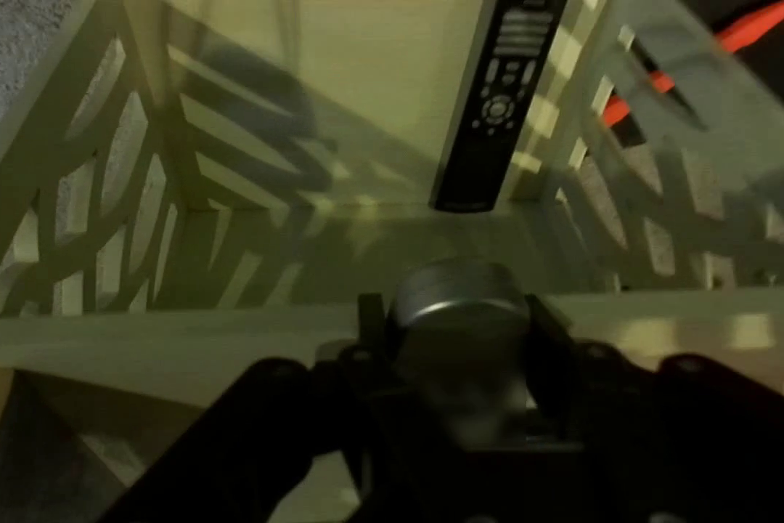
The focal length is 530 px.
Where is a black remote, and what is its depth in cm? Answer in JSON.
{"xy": [503, 78], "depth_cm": 42.9}
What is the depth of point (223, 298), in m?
0.496
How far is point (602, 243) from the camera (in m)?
0.437
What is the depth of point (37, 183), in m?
0.274
